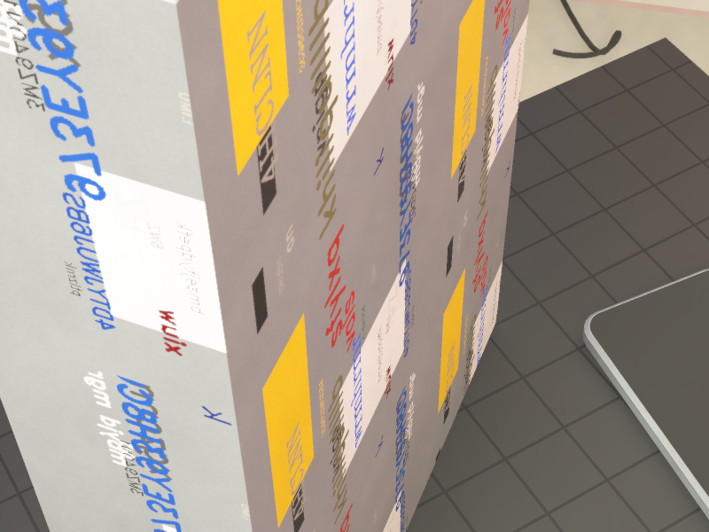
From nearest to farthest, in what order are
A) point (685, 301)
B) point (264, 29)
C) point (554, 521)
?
point (264, 29) → point (554, 521) → point (685, 301)

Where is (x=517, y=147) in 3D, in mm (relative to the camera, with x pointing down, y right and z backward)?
(-53, 73, -628)

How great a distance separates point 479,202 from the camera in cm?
45.5

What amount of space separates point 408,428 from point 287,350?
161 mm

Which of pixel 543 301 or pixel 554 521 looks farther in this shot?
pixel 543 301

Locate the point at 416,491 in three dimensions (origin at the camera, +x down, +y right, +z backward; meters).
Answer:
(0.080, 0.022, -0.500)

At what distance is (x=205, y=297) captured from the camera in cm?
24.8

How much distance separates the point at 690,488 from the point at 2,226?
327 millimetres

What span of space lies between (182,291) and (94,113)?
4.1 cm

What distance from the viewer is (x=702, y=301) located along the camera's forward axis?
55.9 centimetres

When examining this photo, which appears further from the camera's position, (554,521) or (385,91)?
(554,521)

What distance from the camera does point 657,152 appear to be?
0.625 m

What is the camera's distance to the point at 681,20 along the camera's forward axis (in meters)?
1.757

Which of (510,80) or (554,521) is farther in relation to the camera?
(554,521)

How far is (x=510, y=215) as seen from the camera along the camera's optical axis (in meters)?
0.602

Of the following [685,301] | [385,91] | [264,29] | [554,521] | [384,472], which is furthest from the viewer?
[685,301]

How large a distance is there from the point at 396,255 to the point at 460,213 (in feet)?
0.226

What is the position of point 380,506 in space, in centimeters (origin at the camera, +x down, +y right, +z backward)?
(7.6, 0.8, -44.5)

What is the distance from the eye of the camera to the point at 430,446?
1.642 ft

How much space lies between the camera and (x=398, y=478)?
459 mm

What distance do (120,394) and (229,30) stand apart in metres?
0.099

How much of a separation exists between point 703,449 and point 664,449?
0.014m

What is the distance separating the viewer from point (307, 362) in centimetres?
31.4
